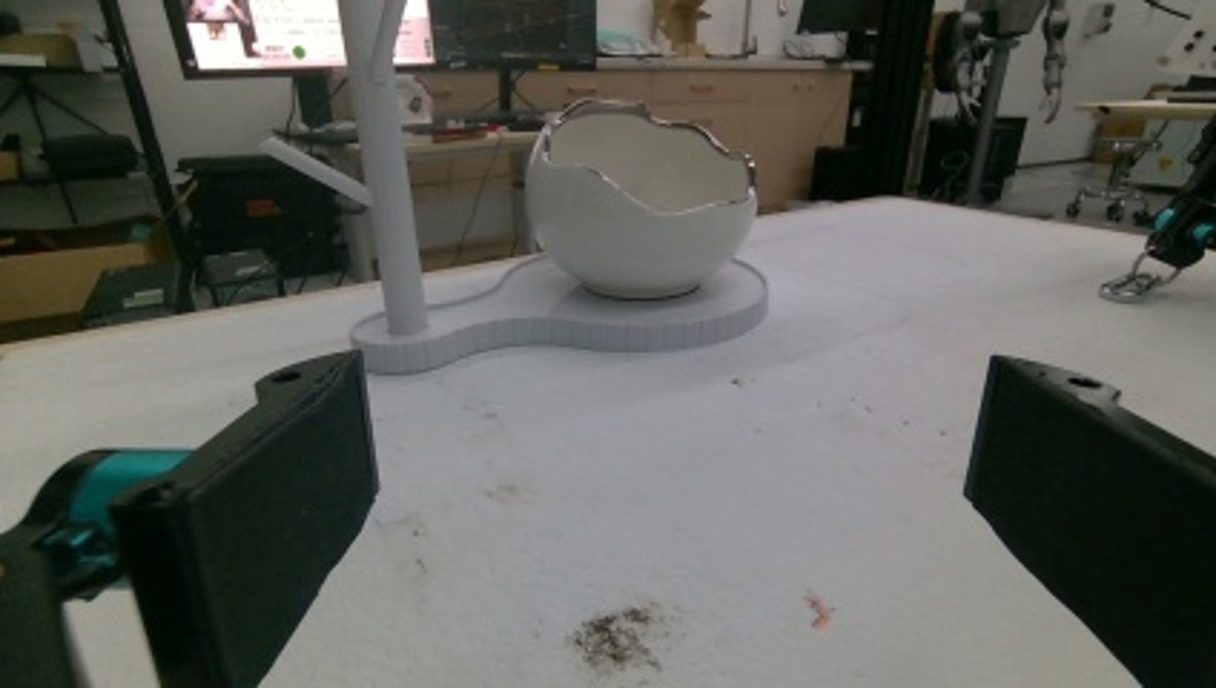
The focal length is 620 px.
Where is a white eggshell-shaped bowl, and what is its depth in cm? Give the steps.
Position in the image: (609, 222)
Endpoints: (528, 163), (739, 245)
Size in the image = sqrt((739 - 528)**2 + (245 - 163)**2) = 226 px
Real size ~ 12.6 cm
Distance = focal length * real size / size in the image = 620 * 12.6 / 226 = 34.6 cm
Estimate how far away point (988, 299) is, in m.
0.40
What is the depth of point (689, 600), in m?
0.17
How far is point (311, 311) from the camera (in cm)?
38.9
